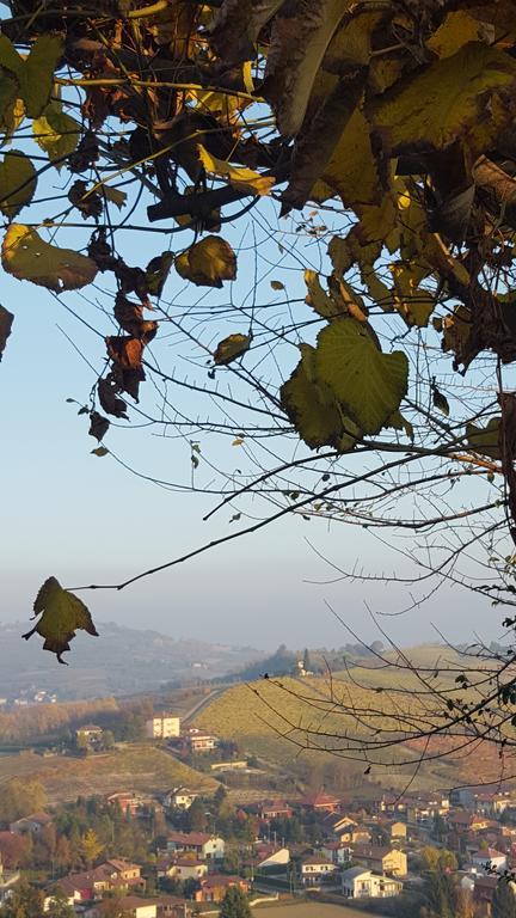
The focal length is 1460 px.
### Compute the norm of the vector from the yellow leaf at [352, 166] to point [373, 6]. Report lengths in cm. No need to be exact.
Approximately 15 centimetres.

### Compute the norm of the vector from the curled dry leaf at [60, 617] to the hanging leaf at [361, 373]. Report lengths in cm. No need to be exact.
Approximately 54 centimetres.

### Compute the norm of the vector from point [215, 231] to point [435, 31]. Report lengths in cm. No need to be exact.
Approximately 85 centimetres.

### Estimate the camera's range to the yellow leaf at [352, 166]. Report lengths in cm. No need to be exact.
Around 141 centimetres.

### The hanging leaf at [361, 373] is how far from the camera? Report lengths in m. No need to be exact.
Somewhere near 1.49 metres.

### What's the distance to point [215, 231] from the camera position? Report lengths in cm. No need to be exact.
Estimated at 214 centimetres.

